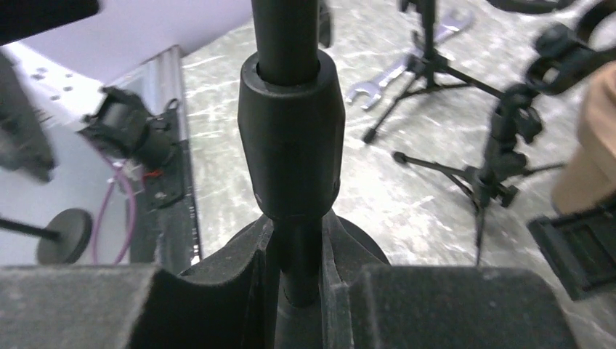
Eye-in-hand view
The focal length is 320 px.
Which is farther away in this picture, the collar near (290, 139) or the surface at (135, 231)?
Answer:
The farther one is the surface at (135, 231).
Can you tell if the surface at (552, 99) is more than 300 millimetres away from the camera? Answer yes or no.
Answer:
yes
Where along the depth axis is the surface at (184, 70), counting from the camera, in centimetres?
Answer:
That's 65.8 centimetres.
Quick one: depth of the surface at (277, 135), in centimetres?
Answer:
It's roughly 6.6 centimetres from the lens.
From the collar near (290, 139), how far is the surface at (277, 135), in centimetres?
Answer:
~0.3 centimetres
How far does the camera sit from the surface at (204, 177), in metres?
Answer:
Roughly 0.508 metres.
